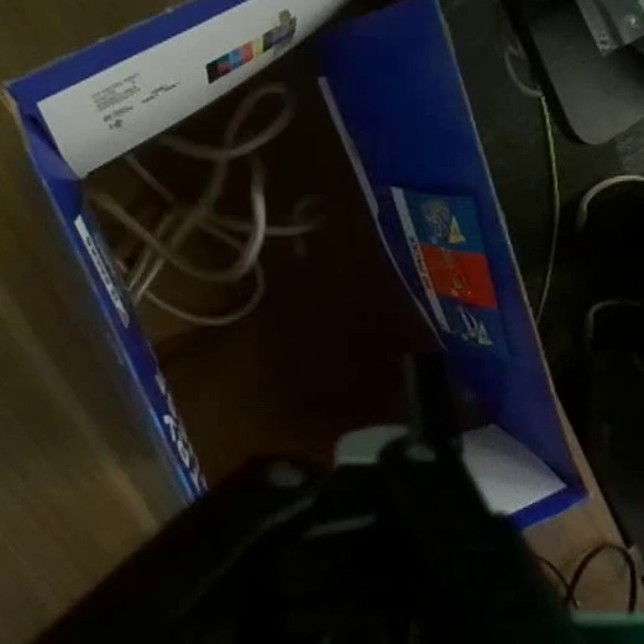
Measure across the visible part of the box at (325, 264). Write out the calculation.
Physical size ≈ 16.2 cm
Endpoints: (110, 343), (496, 202)
Apparent size = √((496 - 110)² + (343 - 202)²) = 411 px
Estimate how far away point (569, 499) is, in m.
0.42
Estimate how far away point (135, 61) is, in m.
0.32
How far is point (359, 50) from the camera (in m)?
0.38
